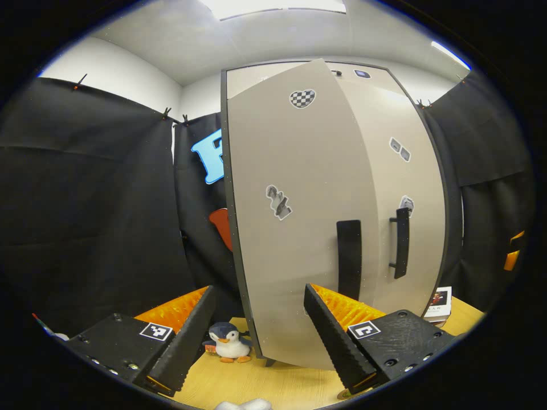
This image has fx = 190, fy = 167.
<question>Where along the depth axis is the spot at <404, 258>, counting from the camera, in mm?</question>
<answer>Looks like 199 millimetres.</answer>
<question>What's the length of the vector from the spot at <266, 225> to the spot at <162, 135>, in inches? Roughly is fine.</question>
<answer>About 38 inches apart.</answer>
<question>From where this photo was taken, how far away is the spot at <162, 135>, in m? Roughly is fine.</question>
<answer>The depth is 0.85 metres.</answer>
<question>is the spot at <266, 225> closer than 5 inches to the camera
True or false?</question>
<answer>false</answer>
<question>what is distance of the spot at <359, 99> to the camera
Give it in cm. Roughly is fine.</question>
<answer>I'd estimate 23 centimetres.</answer>
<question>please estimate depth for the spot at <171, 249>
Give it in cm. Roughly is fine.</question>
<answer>84 centimetres or so.</answer>
